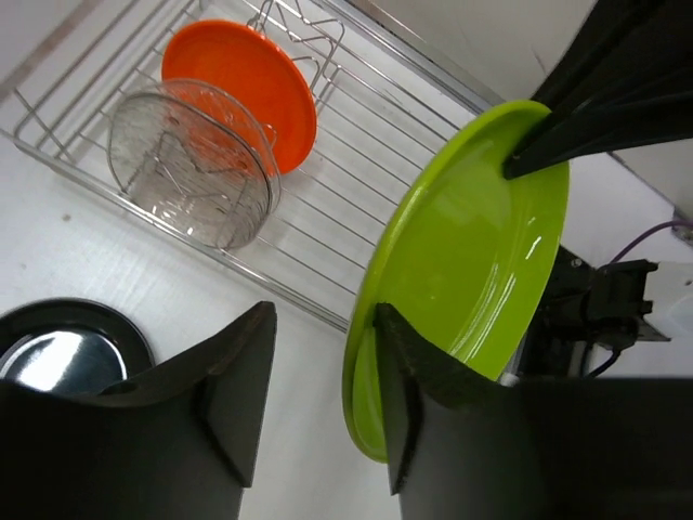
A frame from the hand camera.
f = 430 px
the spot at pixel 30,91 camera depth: 404 millimetres.
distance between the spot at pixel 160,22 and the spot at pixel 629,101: 480 millimetres.
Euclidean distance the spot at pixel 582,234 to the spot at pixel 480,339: 488 millimetres.
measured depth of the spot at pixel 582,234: 613 millimetres.
